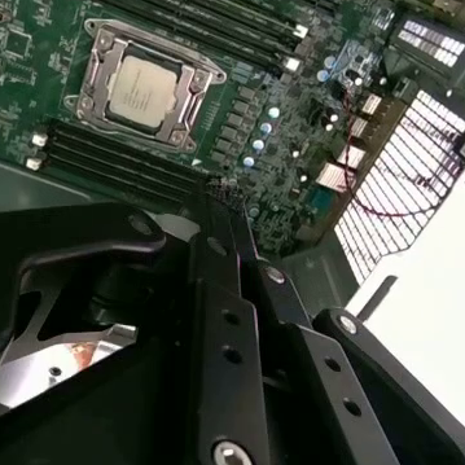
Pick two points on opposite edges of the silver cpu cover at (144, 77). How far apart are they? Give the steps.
Physical size ≈ 7.0 cm
Opposite edges: (124, 132), (160, 37)
Size in the image = sqrt((160 - 124)^2 + (132 - 37)^2) = 102 px
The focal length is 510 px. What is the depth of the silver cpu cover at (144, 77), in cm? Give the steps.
Distance from the camera = focal length * physical size / size in the image = 510 * 7.0 / 102 = 35.0 cm
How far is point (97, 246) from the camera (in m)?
0.10
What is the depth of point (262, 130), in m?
0.37
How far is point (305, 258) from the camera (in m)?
0.37
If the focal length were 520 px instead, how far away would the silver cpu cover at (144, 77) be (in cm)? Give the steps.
Distance from the camera = focal length * physical size / size in the image = 520 * 7.0 / 102 = 35.7 cm
